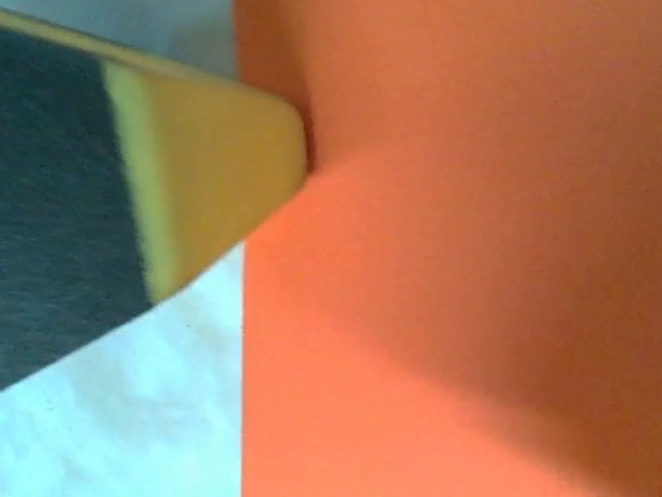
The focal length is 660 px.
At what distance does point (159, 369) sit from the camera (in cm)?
17.0

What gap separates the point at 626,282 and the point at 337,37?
6.2cm

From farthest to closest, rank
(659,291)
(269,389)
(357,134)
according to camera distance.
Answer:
(269,389) > (357,134) > (659,291)

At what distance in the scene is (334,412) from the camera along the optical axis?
0.134 metres

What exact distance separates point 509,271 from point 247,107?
0.162 feet

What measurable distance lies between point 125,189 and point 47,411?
0.152 m

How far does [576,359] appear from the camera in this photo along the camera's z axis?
99 mm

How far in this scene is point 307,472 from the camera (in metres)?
0.143

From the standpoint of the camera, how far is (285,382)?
5.50 inches

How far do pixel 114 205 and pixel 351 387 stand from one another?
0.060 meters

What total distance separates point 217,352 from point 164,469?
0.049 m

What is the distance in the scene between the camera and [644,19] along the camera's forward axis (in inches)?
3.35

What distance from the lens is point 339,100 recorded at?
0.117m

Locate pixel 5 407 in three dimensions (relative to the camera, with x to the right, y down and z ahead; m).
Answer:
(-0.117, 0.057, 0.236)

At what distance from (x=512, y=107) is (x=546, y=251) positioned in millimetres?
22

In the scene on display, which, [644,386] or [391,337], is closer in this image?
[644,386]

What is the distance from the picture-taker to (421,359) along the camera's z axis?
118mm

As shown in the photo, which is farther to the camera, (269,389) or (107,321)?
(269,389)

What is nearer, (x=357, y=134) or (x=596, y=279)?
(x=596, y=279)

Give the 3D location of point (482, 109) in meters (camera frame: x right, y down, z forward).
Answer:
(0.023, -0.021, 0.101)

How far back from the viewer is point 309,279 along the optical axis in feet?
0.428

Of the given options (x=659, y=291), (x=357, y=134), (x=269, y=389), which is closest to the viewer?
(x=659, y=291)

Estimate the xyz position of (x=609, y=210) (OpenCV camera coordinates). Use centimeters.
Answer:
(4.0, -0.5, 9.2)
